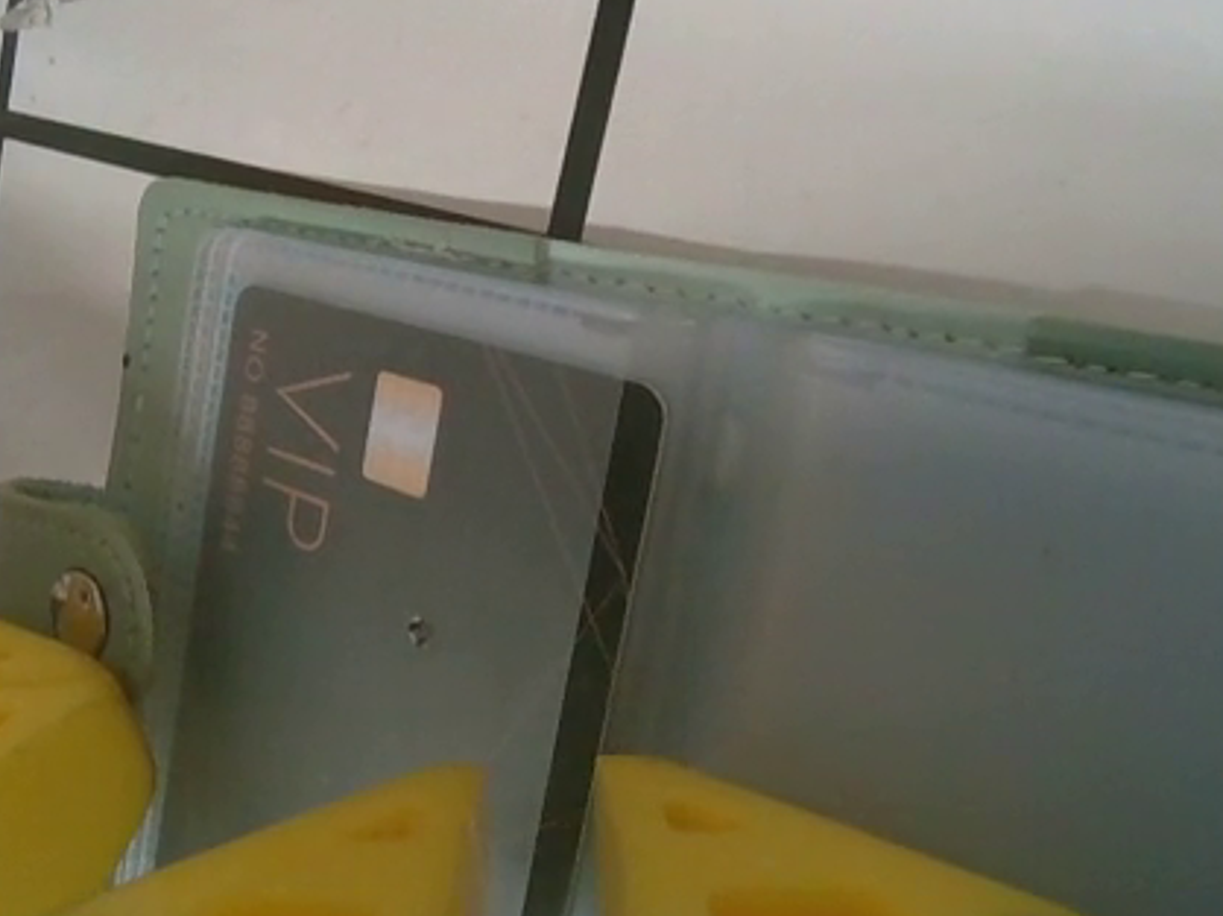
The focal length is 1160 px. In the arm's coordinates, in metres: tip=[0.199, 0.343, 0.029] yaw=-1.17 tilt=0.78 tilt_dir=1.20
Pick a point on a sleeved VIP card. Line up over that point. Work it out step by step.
Sleeved VIP card: at (422, 496)
Going straight down, the gripper lands at: (605, 789)
Offset right in the picture ~ -0.020 m
Offset up in the picture ~ 0.026 m
Picture right, in the arm's axes = (cos(yaw), sin(yaw)) = (cos(-1.17), sin(-1.17)) = (0.390, -0.921)
Picture up, in the arm's axes = (-sin(yaw), cos(yaw)) = (0.921, 0.390)
Move = offset right * picture right + offset up * picture up = -0.020 * (0.390, -0.921) + 0.026 * (0.921, 0.390) = (0.016, 0.029) m
New position = tip + move = (0.199, 0.343) + (0.016, 0.029) = (0.215, 0.372) m
Length of the move = sqrt(0.016**2 + 0.029**2) = 0.033 m
Lined up before moving (within 0.02 m)? 0.033 >= 0.02, so no
